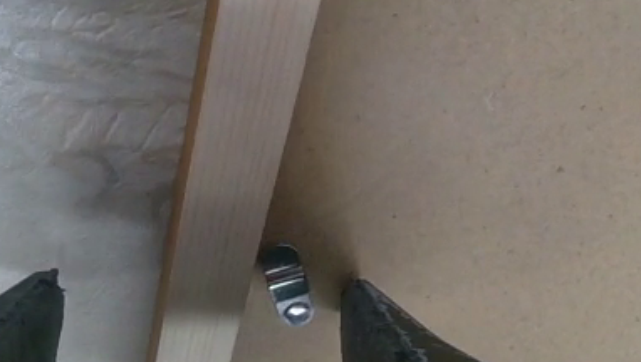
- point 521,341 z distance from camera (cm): 17.5
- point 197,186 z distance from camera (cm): 12.7
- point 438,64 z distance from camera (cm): 13.5
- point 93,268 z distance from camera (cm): 15.0
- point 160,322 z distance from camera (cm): 14.7
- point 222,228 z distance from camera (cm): 13.3
